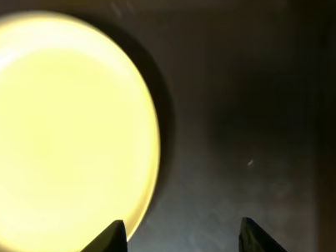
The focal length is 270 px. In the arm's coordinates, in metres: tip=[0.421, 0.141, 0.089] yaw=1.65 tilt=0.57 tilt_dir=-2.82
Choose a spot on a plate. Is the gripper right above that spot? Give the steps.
Plate: pixel (39, 145)
Going straight down, the gripper lands at: (199, 211)
Offset right in the image: about -0.122 m
Offset up in the image: about 0.048 m
Image right, in the arm's axes = (cos(yaw), sin(yaw)) = (cos(1.65), sin(1.65)) = (-0.079, 0.997)
Image up, in the arm's axes = (-sin(yaw), cos(yaw)) = (-0.997, -0.079)
Move = offset right * image right + offset up * image up = -0.122 * (-0.079, 0.997) + 0.048 * (-0.997, -0.079) = (-0.038, -0.125) m
New position = tip + move = (0.421, 0.141) + (-0.038, -0.125) = (0.383, 0.016) m
Distance to move = sqrt((-0.038)^2 + (-0.125)^2) = 0.131 m
Lined up (within 0.02 m)? 0.131 >= 0.02, so no
